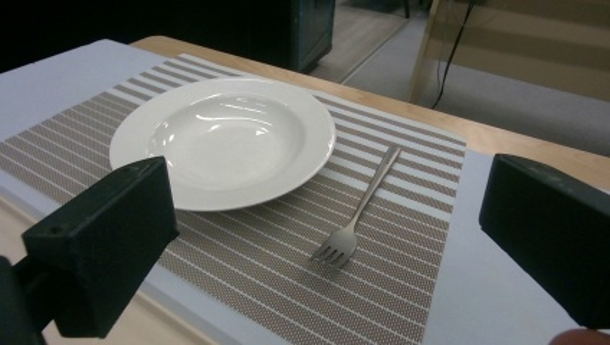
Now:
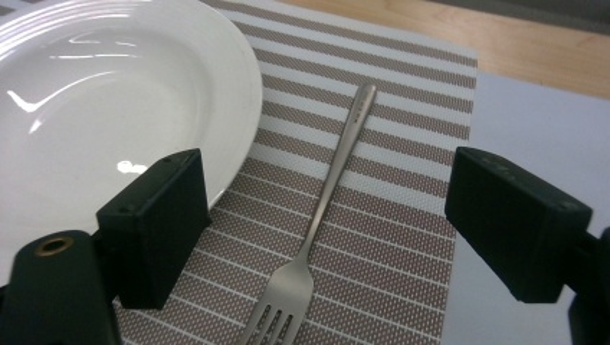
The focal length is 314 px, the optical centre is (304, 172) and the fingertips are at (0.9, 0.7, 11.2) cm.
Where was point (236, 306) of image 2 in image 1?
[307, 246]
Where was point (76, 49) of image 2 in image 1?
[235, 103]
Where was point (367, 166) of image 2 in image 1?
[393, 187]
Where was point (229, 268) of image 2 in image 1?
[304, 227]
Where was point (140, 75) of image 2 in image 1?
[262, 123]
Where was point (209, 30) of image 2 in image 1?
[307, 105]
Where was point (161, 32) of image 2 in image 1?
[281, 102]
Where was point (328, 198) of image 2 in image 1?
[367, 200]
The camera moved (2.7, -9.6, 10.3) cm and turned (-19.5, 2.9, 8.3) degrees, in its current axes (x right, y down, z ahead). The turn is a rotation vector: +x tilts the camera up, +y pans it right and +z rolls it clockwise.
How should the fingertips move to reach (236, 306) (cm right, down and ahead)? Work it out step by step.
In image 1: (307, 246)
Lens distortion: small
Without the rotation = (307, 246) rotated by (19.5, -2.9, -8.3) degrees = (294, 138)
Shift in y = 138 − 306 = -168 px
Pixels from centre = 138 − 172 = -34 px
Depth = (focal length × move down − pixels from centre × move ahead) ÷ shift = (314 × (-9.6) − (-34) × 10.3) ÷ (-168) = (-3014.4 − (-350.2)) ÷ (-168) = -2664.2 ÷ (-168) = 15.9 cm
Right of the camera = (x − centre x) × depth ÷ focal length = (236 − 304) × 15.9 ÷ 314 = -3.4 cm
Down from the camera = (y − centre y) × depth ÷ focal length = (306 − 172) × 15.9 ÷ 314 = 6.8 cm
Offset = (right, down, depth) − fingertips = (-3.4, 6.8, 15.9) − (0.9, 0.7, 11.2) = (-4.3, 6.1, 4.7) cm
Would closing now pinch that exact spot? no
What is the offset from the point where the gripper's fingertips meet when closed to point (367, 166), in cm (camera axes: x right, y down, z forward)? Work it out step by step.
In image 1: (393, 187)
Lens distortion: small
Without the rotation = (393, 187) rotated by (19.5, -2.9, -8.3) degrees = (373, 66)
Shift in y = 66 − 166 = -100 px
Pixels from centre = 66 − 172 = -106 px
Depth = (focal length × move down − pixels from centre × move ahead) ÷ shift = (314 × (-9.6) − (-106) × 10.3) ÷ (-100) = (-3014.4 − (-1091.8)) ÷ (-100) = -1922.6 ÷ (-100) = 19.2 cm
Right of the camera = (x − centre x) × depth ÷ focal length = (367 − 304) × 19.2 ÷ 314 = 3.9 cm
Down from the camera = (y − centre y) × depth ÷ focal length = (166 − 172) × 19.2 ÷ 314 = -0.4 cm
Offset = (right, down, depth) − fingertips = (3.9, -0.4, 19.2) − (0.9, 0.7, 11.2) = (3.0, -1.1, 8.0) cm
Would closing now pinch that exact spot? no
